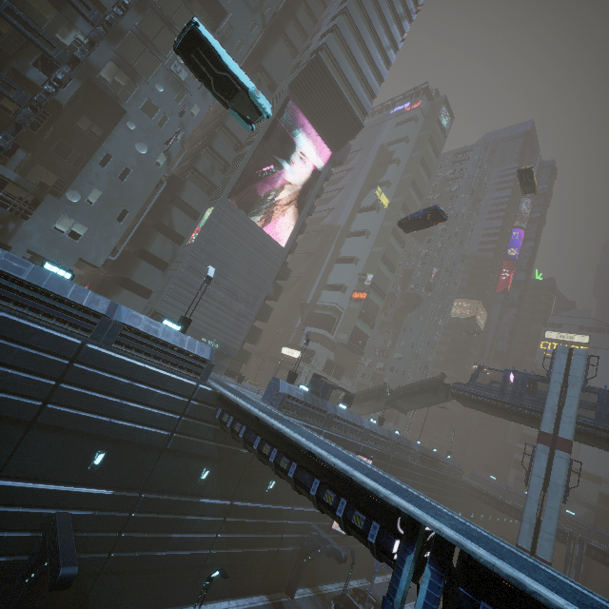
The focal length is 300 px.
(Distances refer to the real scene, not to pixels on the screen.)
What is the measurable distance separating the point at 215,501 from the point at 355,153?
253 feet

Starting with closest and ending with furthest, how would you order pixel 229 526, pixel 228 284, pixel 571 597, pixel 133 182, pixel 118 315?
1. pixel 571 597
2. pixel 118 315
3. pixel 229 526
4. pixel 133 182
5. pixel 228 284

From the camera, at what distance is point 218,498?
19.2 meters

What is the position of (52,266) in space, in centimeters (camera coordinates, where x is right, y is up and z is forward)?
(-1175, 175, 1421)

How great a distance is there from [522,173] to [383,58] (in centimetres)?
2276

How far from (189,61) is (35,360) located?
1399cm

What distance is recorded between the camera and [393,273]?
5938 centimetres

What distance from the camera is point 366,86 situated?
36.9m

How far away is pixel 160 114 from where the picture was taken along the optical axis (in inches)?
1032

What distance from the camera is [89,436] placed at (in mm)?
14164

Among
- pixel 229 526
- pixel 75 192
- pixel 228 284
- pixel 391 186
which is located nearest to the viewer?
pixel 229 526

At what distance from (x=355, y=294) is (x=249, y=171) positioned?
1105 inches

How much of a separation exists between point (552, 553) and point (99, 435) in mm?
31649

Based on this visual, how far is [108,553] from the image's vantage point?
50.0 feet

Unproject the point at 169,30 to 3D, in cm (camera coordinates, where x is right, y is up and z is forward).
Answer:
(-1162, 2361, 2628)

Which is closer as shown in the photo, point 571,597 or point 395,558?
point 571,597

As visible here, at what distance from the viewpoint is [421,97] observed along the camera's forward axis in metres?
67.1

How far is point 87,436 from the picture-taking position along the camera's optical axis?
14.1 m

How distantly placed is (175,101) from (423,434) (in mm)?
83114

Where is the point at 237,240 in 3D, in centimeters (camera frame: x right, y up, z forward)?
(-669, 640, 3036)

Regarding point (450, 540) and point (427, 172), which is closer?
point (450, 540)

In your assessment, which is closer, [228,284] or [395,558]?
[395,558]

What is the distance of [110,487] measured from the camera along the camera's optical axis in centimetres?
1509
